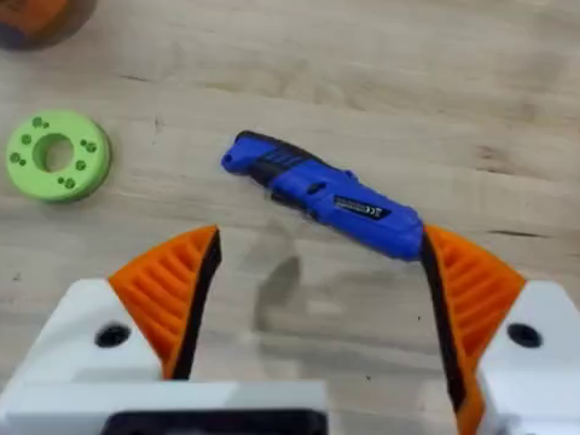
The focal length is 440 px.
Q1. the depth at point x=436, y=166?
A1. 17.5 inches.

Q2. What's the camera's distance to point x=179, y=68?
A2. 17.6 inches.

Q3. From where this photo was taken, how far away is point x=145, y=247?
A3. 17.2 inches.

